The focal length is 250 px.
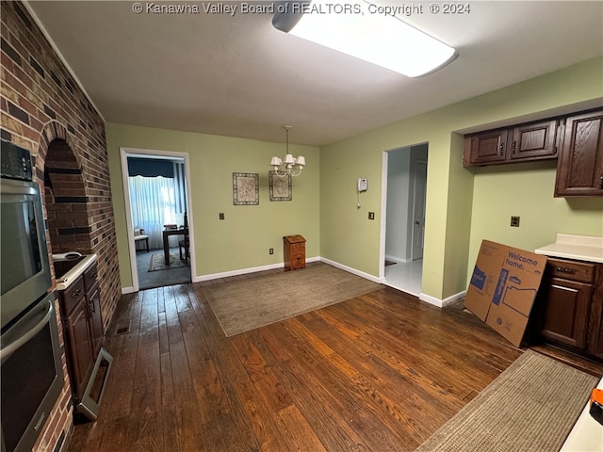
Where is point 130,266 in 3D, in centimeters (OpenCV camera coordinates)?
(-249, 60, 360)

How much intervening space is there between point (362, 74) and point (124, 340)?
3.28 metres

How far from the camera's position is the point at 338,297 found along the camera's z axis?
341cm

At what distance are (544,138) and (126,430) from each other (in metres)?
3.99

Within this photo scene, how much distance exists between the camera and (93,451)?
1.37 metres

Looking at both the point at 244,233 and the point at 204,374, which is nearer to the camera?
the point at 204,374

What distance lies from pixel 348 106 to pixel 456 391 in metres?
2.77

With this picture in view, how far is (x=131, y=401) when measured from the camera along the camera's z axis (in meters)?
1.70

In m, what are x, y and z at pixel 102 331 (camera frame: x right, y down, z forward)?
(-1.74, 0.93, 2.16)

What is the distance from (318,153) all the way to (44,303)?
4.53 meters

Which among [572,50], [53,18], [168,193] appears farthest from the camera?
[168,193]

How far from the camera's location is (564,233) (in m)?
2.44

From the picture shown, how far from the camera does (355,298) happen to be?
334 cm

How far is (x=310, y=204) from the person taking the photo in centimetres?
505

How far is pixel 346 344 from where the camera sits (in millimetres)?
2336

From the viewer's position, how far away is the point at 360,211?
13.5 ft

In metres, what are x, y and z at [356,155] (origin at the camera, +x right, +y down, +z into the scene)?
(0.91, -1.16, 4.10)

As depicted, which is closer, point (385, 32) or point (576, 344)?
point (385, 32)

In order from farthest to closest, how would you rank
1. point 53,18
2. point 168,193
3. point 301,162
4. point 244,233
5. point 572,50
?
point 168,193 → point 244,233 → point 301,162 → point 572,50 → point 53,18

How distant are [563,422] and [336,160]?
13.1 feet

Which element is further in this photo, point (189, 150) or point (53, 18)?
point (189, 150)

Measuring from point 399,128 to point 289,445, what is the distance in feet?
11.4

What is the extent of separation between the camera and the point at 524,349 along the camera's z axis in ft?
7.17
